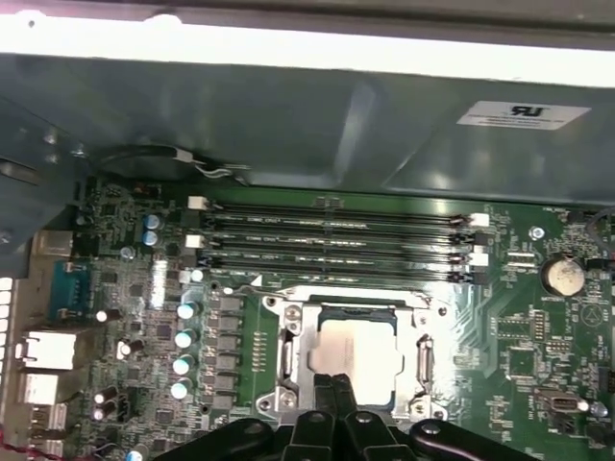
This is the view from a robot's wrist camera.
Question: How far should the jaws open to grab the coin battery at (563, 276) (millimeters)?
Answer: 23 mm

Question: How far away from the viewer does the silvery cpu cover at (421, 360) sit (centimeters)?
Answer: 20.1 cm

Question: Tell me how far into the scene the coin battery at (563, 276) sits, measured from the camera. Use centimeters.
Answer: 20.6 cm

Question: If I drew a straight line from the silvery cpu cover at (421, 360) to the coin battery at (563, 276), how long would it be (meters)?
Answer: 0.091 m

